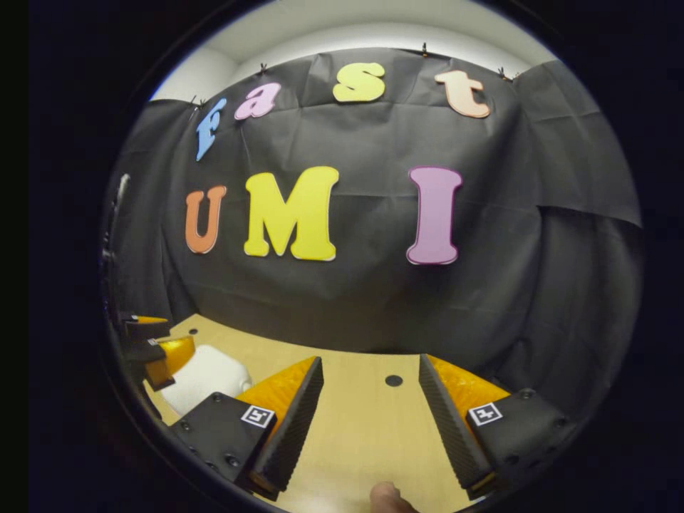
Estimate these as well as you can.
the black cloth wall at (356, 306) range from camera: 709 mm.
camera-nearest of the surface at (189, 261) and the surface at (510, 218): The surface at (510, 218).
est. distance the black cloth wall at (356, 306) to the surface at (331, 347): 209 mm.
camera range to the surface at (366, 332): 729 mm.
